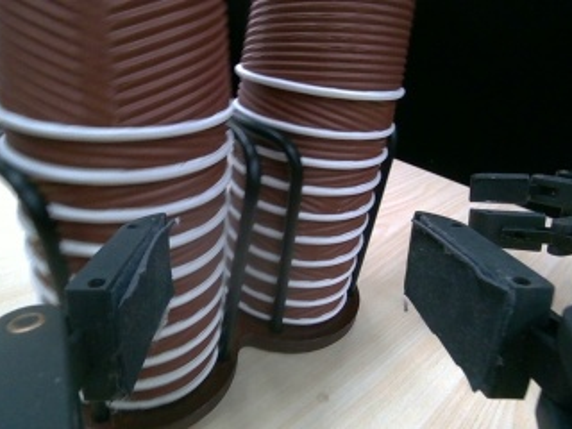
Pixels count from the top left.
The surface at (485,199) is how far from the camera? about 13.1 inches
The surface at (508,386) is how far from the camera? about 3.0 inches
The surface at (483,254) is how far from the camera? about 3.3 inches
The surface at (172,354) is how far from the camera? about 6.6 inches
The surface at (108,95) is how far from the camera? about 4.3 inches
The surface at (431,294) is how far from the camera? about 3.8 inches
